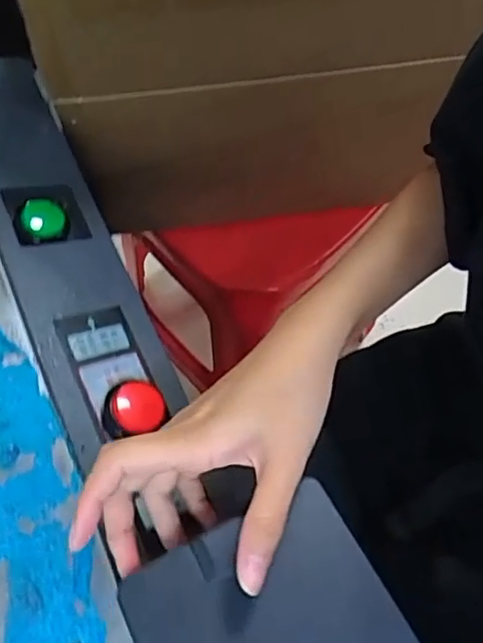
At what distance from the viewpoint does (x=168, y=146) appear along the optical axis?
1.839 ft

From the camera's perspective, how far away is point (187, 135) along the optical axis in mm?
553

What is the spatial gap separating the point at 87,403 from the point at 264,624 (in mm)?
172

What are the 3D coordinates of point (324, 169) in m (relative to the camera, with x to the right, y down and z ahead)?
(0.091, -0.170, 0.641)

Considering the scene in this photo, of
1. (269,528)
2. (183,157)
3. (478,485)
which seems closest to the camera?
(269,528)

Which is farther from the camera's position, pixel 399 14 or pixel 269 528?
pixel 399 14

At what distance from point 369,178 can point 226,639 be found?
0.511m

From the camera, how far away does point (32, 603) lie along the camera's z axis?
1.068 feet

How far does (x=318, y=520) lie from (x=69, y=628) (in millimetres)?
143

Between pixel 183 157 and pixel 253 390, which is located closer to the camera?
pixel 253 390

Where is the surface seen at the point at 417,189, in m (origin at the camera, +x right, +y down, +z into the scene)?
(0.121, -0.093, 0.407)

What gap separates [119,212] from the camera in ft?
2.100

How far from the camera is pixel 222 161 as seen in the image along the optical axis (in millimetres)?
598

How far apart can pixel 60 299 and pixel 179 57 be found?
217mm

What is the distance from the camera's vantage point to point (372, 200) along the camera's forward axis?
0.722 meters

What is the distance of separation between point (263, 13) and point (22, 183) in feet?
0.769

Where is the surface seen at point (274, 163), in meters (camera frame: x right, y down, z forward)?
(0.035, -0.170, 0.616)

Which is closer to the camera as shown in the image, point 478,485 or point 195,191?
point 478,485

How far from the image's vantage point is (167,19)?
1.375 feet

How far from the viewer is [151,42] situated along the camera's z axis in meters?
0.437

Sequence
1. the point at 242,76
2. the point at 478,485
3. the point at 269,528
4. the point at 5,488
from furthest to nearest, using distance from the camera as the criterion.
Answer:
the point at 242,76 → the point at 478,485 → the point at 5,488 → the point at 269,528

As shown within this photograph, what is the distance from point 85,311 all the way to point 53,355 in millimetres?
44

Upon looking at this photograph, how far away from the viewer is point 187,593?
300mm
